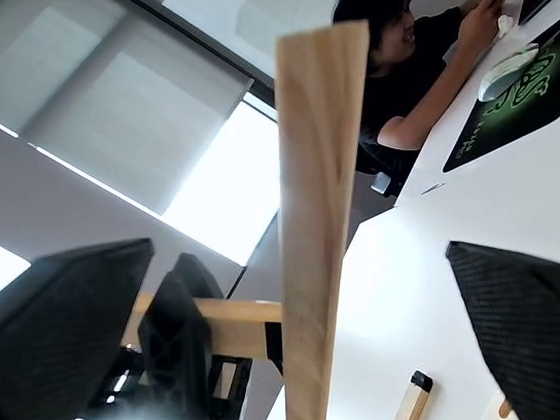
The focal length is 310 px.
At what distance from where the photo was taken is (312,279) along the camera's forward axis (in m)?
0.06

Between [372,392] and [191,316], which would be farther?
[372,392]

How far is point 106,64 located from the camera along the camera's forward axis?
6.411ft

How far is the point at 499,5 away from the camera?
817mm

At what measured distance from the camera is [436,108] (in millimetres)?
835

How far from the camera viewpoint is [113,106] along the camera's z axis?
1903 mm

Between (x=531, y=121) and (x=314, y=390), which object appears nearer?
(x=314, y=390)

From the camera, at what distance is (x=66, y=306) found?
0.06 m

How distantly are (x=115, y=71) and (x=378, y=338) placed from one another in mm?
2107

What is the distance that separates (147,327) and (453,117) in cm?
81.4

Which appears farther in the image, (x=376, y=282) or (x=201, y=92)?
(x=201, y=92)

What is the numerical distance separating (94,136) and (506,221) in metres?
2.01

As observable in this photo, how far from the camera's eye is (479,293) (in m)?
0.07

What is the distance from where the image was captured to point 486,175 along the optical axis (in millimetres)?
489

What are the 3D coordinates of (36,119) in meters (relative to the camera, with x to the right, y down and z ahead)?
(-1.317, -0.481, 1.790)

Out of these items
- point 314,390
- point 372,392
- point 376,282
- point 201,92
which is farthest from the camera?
point 201,92

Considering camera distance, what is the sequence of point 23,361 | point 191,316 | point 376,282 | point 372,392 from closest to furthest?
point 23,361, point 191,316, point 372,392, point 376,282

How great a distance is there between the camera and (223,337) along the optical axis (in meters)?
0.17

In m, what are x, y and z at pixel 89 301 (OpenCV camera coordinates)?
(-0.039, 0.019, 0.064)

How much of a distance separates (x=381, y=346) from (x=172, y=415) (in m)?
0.39

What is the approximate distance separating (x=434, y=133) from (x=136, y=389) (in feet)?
2.81

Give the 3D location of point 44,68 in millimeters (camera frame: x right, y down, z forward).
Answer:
(-1313, -784, 1866)

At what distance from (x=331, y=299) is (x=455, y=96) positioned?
3.078 feet
